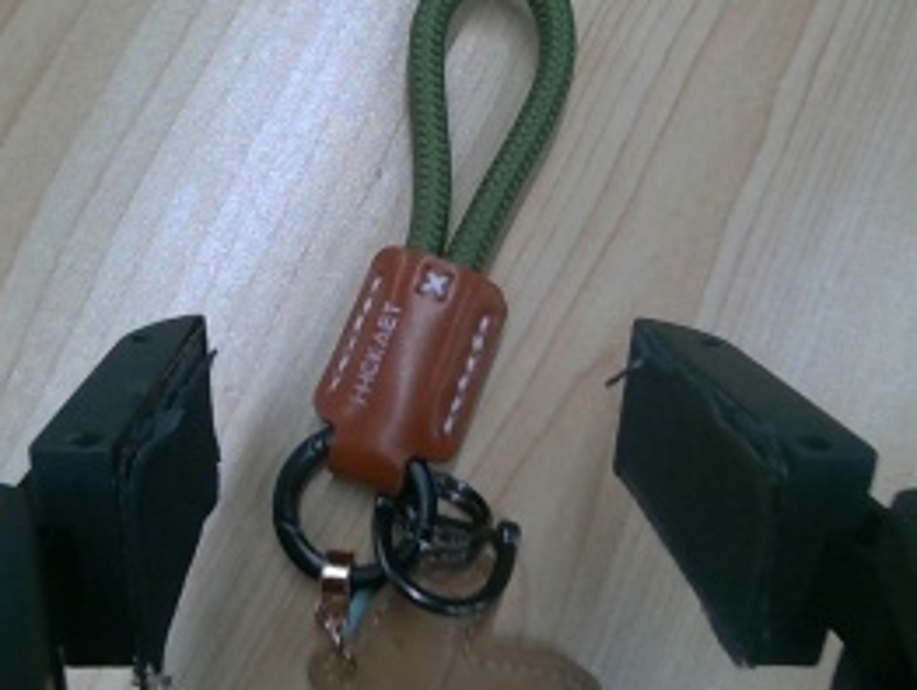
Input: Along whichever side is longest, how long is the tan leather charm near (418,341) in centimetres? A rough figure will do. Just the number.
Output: 4
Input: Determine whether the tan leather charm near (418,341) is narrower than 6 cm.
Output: Yes
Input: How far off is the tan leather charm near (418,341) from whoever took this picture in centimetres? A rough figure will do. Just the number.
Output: 13
